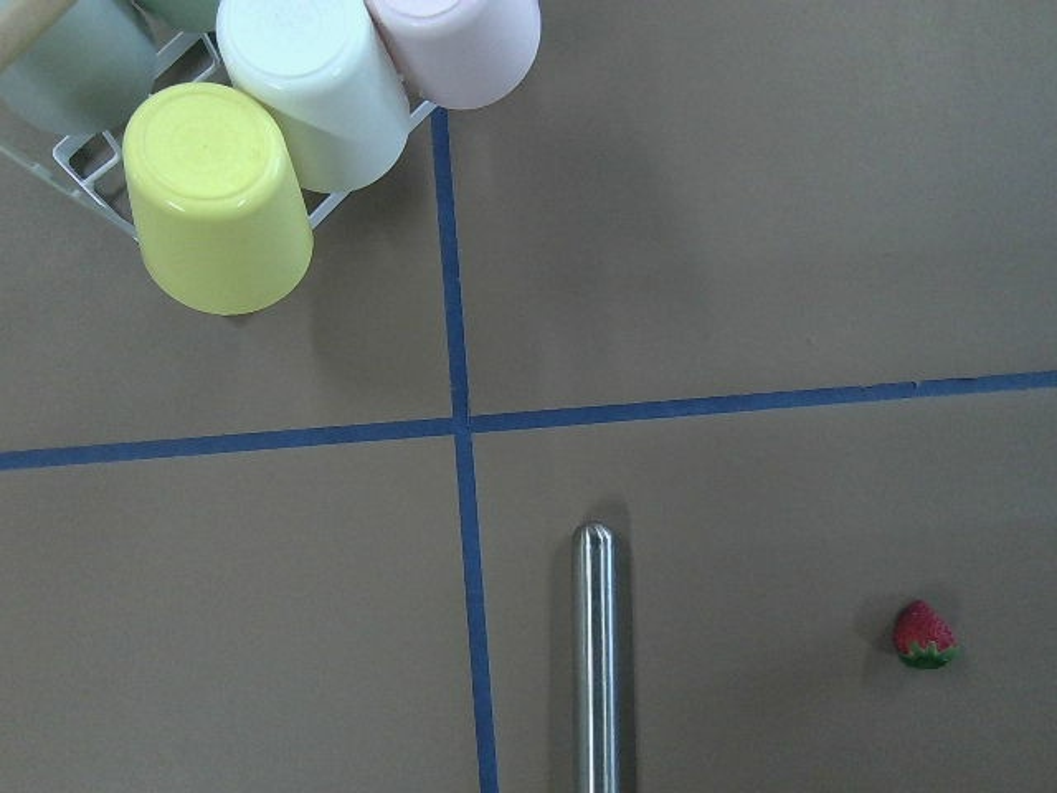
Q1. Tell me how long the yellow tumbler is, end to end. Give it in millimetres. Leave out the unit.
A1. 97

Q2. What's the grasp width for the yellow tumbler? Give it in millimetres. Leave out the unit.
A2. 62

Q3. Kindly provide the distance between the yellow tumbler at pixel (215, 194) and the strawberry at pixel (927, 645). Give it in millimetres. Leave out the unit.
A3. 407

